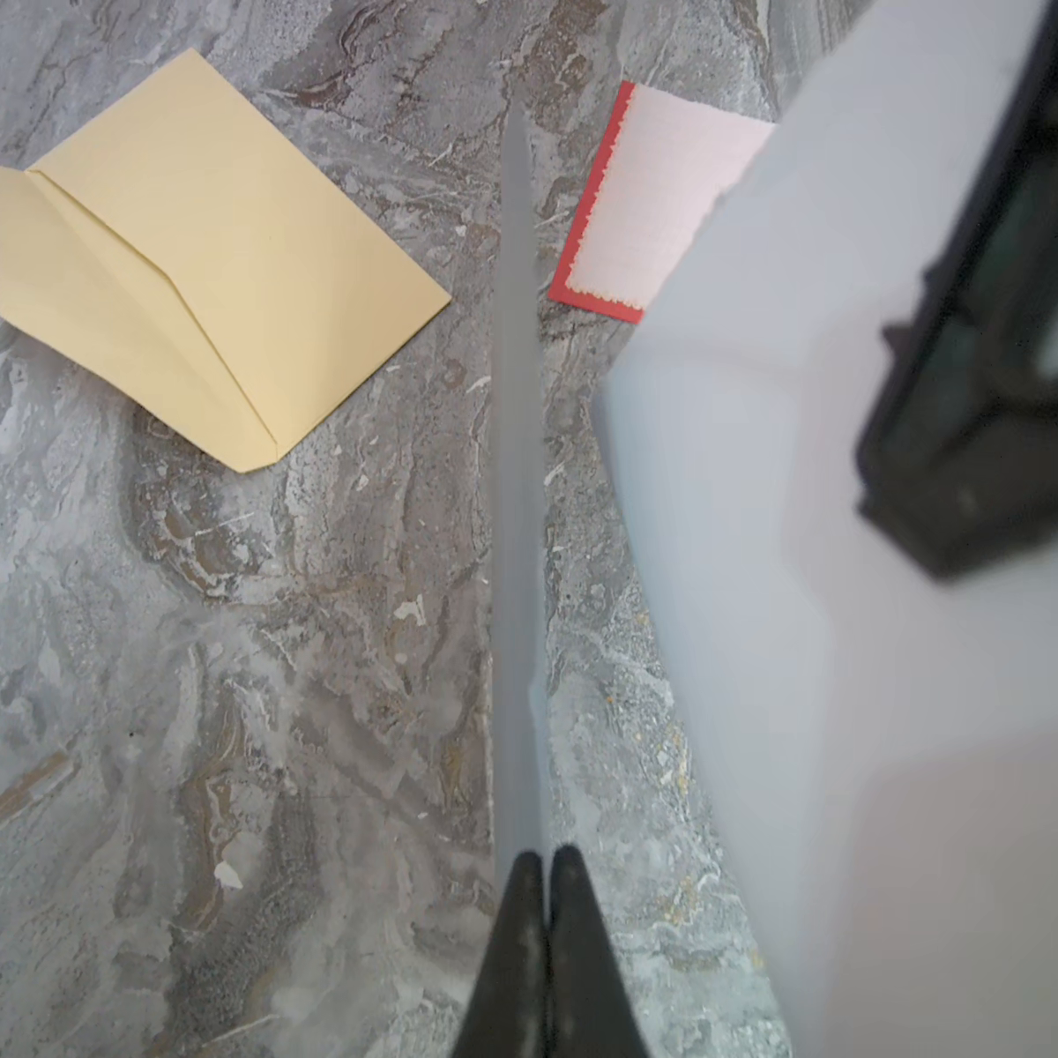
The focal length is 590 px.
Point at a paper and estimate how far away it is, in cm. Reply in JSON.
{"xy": [674, 156], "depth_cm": 29.7}
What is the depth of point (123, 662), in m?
0.250
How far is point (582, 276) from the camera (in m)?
0.284
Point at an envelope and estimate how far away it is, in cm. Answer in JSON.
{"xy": [186, 258], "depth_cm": 29.3}
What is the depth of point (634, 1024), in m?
0.063
